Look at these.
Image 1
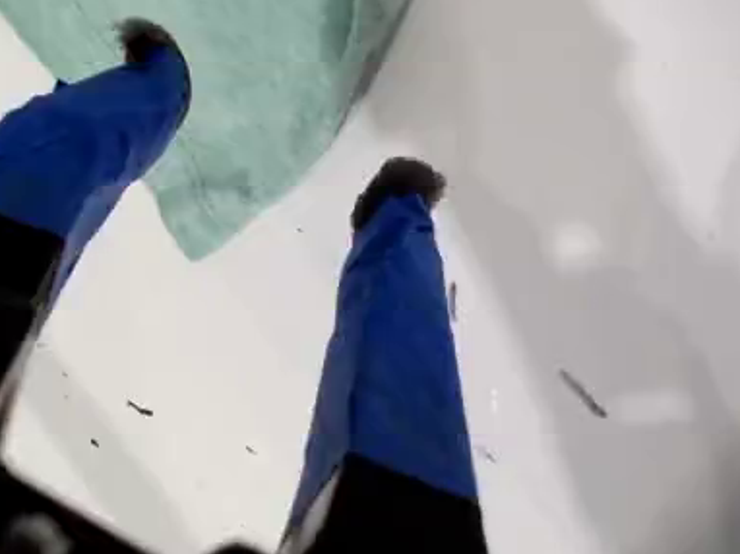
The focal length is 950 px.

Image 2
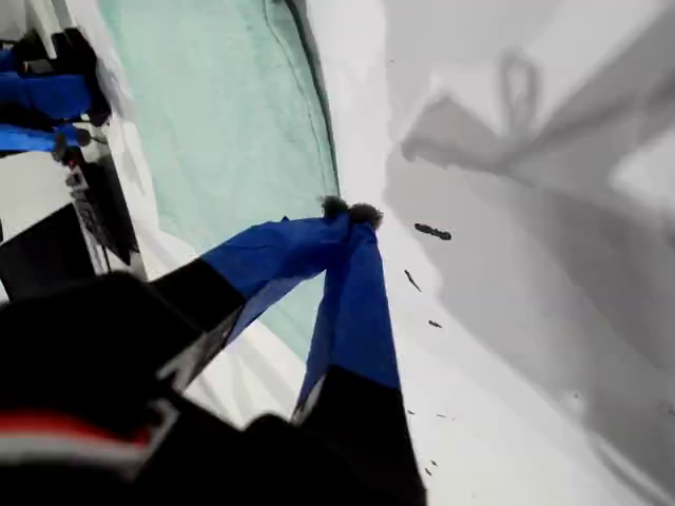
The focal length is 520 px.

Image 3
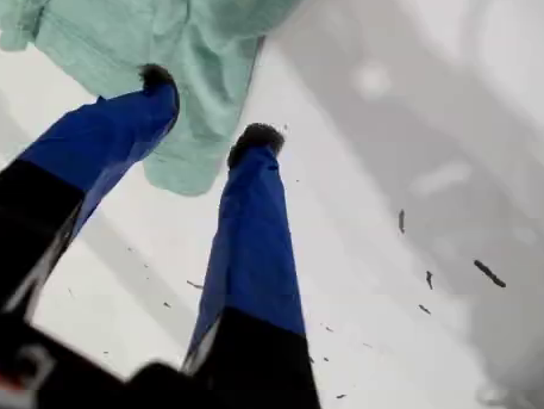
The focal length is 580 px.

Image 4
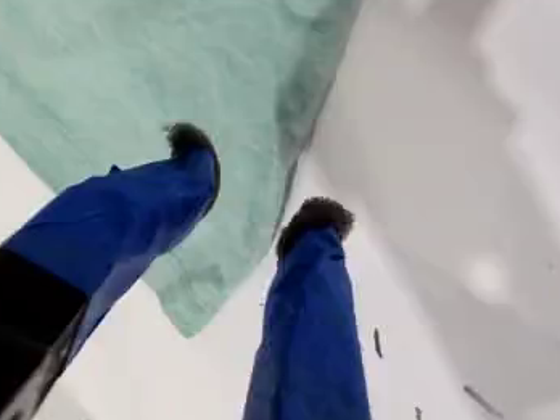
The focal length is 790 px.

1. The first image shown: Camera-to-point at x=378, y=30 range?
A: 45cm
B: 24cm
B
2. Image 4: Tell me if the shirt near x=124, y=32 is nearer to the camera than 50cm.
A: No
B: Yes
B
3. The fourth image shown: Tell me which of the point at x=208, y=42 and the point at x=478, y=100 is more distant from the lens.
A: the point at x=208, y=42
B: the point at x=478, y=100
A
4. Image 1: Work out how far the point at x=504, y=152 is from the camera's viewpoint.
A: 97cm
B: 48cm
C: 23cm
C
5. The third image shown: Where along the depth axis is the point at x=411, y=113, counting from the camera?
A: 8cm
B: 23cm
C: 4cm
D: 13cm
B
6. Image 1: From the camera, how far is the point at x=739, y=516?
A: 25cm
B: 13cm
A
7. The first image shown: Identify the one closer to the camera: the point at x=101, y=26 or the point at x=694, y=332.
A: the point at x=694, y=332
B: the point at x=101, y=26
A
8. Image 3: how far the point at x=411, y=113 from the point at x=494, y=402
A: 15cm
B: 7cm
A
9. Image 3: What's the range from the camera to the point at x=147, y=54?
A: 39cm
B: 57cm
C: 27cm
C
